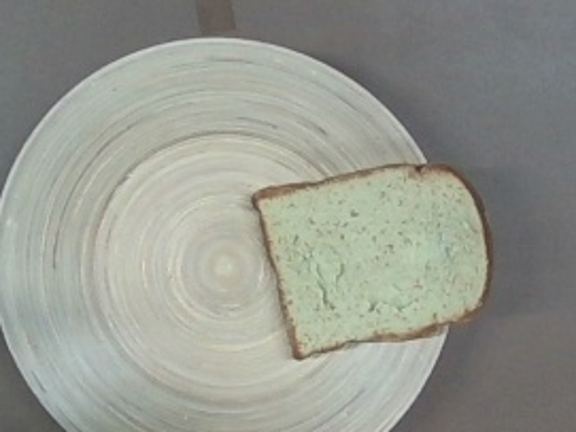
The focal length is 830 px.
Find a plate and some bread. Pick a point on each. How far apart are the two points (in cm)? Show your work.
Plate: at (130, 267), depth ≈ 56.2 cm
Bread: at (381, 254), depth ≈ 52.1 cm
Difference in the image plane ≈ 16.8 cm
Depth difference = 56.2 - 52.1 = 4.1 cm
Distance = √(difference in the image plane² + depth difference²) = √(16.8² + 4.1²) = 17.3 cm
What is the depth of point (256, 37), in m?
0.551
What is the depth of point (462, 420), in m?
0.588
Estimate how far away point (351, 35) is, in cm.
54.9
